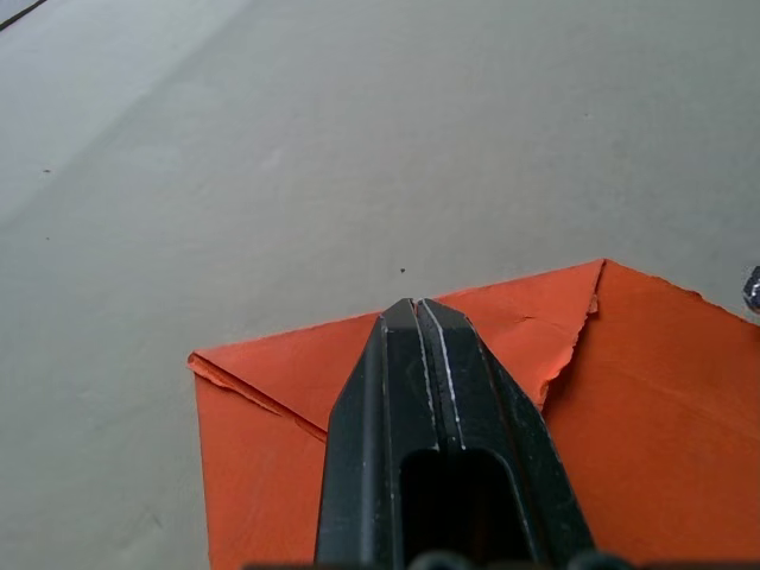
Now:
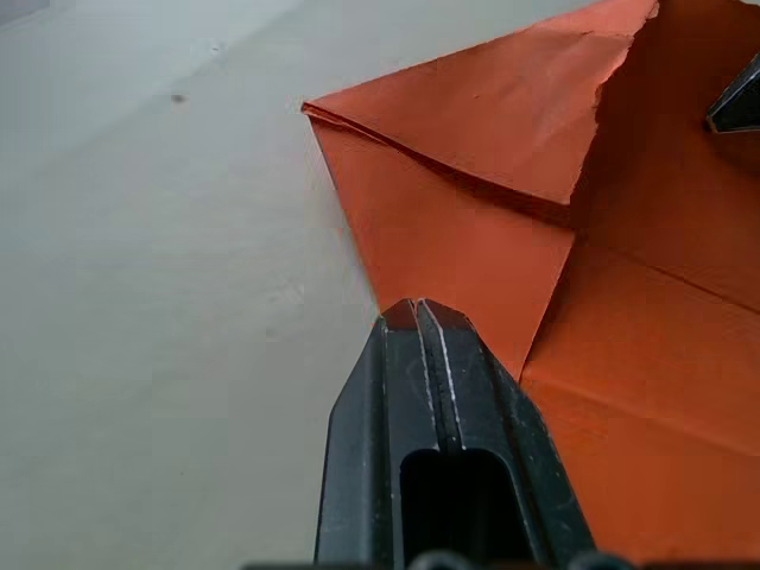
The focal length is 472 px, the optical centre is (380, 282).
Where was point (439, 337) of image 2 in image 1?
on the gripper
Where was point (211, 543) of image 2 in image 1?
out of view
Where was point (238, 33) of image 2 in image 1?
[80, 134]
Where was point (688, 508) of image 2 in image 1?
out of view
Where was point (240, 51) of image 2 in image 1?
[83, 161]
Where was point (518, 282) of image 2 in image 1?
hidden
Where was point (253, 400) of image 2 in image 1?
out of view
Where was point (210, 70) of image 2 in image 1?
[45, 196]
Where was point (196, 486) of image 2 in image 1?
out of view
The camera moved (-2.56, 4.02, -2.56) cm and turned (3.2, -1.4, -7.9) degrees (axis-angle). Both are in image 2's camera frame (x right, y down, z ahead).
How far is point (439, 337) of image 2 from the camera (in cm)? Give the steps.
In image 1: it moves with the camera, so can't triangulate
Estimated depth ≈ 7.1 cm
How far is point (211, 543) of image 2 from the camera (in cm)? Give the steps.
In image 1: out of view, so can't triangulate
Estimated depth ≈ 8.2 cm
